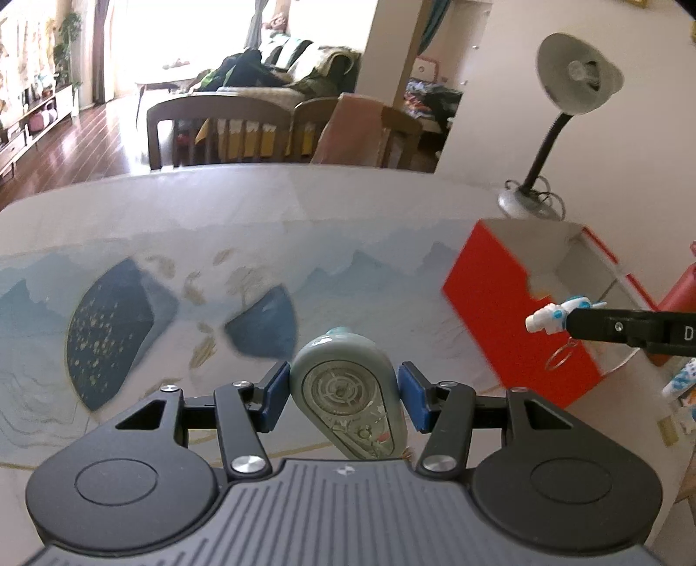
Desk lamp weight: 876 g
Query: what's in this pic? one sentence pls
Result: A black gripper holds a small rounded grey-green item with a clear window over a dining table, with a red box and a desk lamp to the right and a living room behind.
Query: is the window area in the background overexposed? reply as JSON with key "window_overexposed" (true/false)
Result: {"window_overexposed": true}
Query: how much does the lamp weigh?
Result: 876 g
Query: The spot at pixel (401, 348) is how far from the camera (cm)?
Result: 31.4
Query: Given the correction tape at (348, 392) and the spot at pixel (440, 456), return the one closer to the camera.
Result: spot at pixel (440, 456)
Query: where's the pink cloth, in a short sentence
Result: It is draped over the back of a wooden chair.
